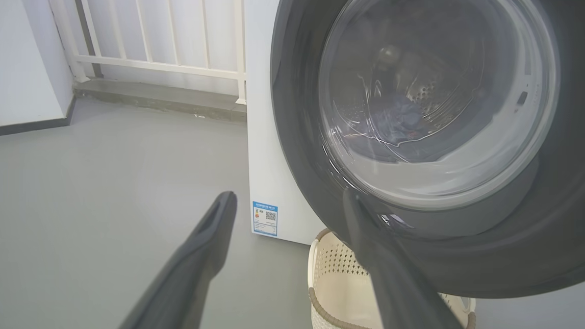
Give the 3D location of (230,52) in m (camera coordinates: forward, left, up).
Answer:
(1.251, 0.306, 0.557)

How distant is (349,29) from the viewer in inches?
16.46

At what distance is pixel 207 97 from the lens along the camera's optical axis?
141.1cm

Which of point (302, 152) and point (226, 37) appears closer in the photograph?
point (302, 152)

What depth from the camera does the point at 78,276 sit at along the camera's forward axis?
0.57m

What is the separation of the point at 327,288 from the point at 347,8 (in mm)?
586

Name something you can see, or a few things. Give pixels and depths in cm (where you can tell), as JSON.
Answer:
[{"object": "door", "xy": [572, 218]}, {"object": "white railing", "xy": [174, 24], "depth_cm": 122.9}]

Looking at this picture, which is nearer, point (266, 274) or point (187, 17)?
point (266, 274)

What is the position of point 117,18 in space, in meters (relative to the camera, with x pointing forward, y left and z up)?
(1.266, 0.898, 0.754)

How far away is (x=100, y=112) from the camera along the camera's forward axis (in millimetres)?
1435

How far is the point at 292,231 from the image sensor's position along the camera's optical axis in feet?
2.15

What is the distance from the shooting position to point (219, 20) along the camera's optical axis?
1179mm

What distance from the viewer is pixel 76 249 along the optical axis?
634mm

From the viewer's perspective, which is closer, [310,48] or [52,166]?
[310,48]

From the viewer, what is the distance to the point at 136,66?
4.559ft

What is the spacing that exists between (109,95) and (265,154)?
138.0cm

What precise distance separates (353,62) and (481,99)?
23.7 centimetres

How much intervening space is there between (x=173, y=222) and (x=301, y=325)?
1.546 ft
